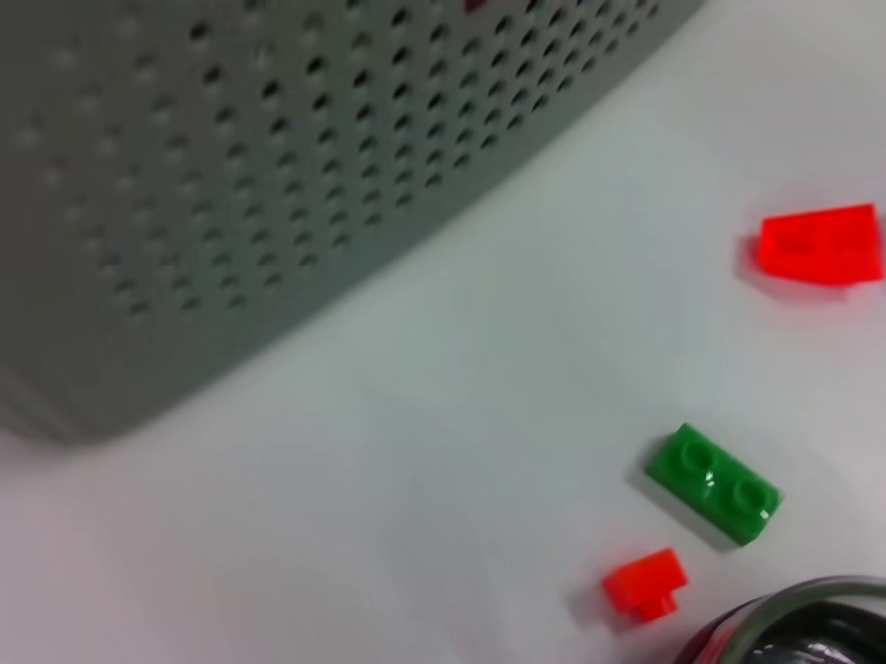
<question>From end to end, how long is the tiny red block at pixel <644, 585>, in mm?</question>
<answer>21 mm</answer>
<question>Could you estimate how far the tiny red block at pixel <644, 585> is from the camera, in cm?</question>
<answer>21.6 cm</answer>
